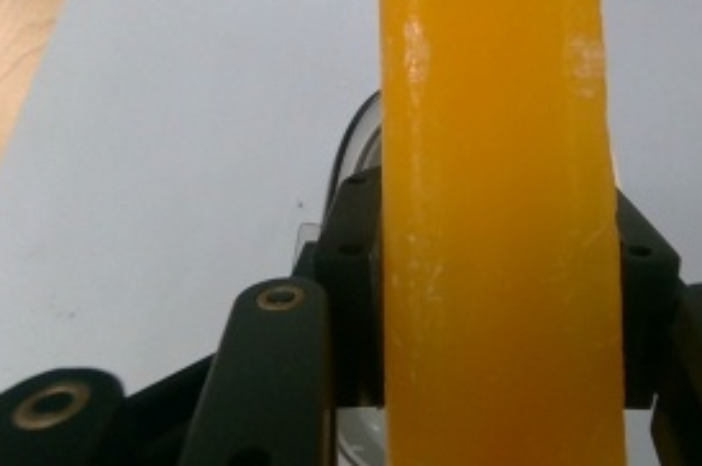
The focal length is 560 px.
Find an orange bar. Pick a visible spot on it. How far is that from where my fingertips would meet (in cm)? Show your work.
Where the fingertips would meet: pixel (460, 204), depth ≈ 10.8 cm
Orange bar: pixel (500, 272), depth ≈ 7.4 cm
Forward = object depth − fingertip depth = 7.4 − 10.8 = -3.4 cm
Right of the fingertips ≈ 0.4 cm
Down from the fingertips ≈ 1.1 cm
Total distance = √(forward² + right² + down²) = √((-3.4)² + 0.4² + 1.1²) = 3.6 cm
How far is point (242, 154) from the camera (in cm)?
22.8
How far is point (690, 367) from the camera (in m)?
0.071
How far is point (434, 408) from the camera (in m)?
0.073
